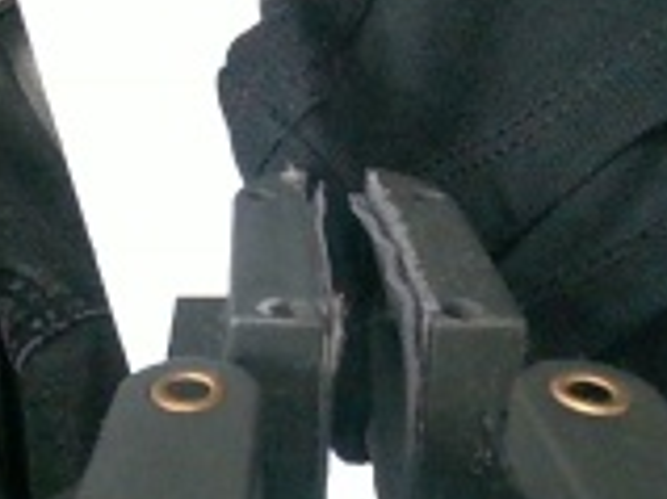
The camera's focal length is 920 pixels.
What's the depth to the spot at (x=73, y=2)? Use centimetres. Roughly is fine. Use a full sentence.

Along the camera's viewing axis, the spot at (x=73, y=2) is 18 centimetres out.

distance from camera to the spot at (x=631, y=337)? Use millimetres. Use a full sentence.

The estimated depth of the spot at (x=631, y=337) from the camera is 108 millimetres.

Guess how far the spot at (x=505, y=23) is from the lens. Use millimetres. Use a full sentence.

The spot at (x=505, y=23) appears at a camera distance of 144 millimetres.

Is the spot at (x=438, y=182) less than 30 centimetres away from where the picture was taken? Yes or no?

yes

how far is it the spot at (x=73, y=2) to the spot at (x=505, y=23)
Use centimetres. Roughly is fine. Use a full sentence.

The 3D distance between the spot at (x=73, y=2) and the spot at (x=505, y=23) comes to 9 centimetres.

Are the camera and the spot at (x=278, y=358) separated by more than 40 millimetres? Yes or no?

yes

